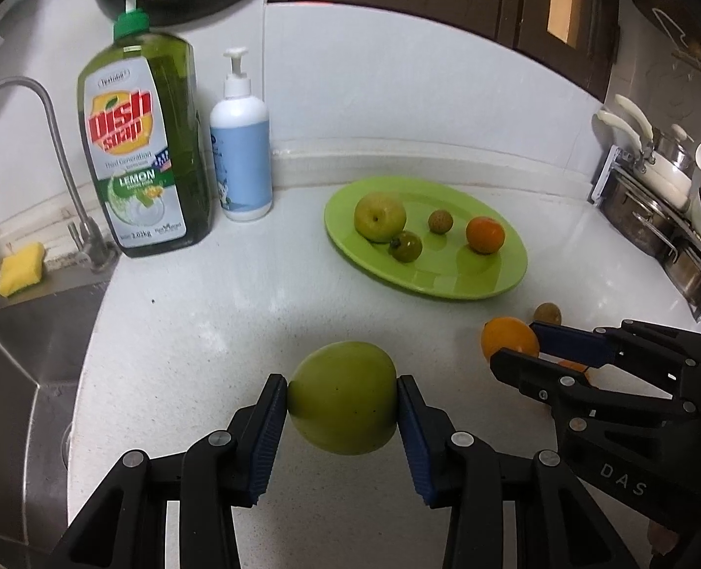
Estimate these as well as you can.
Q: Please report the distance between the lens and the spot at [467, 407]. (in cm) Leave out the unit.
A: 18.1
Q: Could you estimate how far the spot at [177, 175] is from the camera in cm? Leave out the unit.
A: 22.5
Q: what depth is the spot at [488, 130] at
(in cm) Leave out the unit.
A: 40.7
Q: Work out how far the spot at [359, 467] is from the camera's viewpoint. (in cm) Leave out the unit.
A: 14.9
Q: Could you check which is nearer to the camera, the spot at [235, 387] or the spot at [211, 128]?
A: spot at [235, 387]
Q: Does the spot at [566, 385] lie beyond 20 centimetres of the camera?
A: no
